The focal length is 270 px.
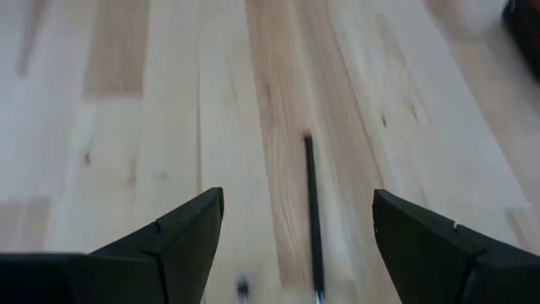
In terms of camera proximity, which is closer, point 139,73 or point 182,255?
point 182,255

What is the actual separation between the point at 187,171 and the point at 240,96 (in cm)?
7.1

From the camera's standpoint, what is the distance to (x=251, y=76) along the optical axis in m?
0.224

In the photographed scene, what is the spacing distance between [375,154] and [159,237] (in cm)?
16.9

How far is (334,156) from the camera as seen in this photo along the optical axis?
19.6cm

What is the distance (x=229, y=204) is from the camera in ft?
0.587

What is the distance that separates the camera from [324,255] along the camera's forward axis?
0.168 meters

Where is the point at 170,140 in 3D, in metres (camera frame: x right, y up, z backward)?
(-0.072, 0.009, -0.197)

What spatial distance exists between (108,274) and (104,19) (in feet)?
0.904

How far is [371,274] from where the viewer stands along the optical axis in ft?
0.540

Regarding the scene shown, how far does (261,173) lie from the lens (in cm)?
18.9

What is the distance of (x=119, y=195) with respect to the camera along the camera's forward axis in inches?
7.04

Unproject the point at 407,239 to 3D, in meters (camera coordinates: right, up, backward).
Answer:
(0.040, -0.025, -0.079)

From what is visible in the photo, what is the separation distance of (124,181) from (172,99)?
0.233 ft

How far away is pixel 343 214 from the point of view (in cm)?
17.9

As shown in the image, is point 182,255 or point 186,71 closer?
point 182,255

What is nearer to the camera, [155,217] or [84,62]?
[155,217]

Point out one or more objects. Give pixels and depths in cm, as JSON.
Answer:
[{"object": "thin dark brush", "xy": [314, 217], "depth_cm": 17.7}]
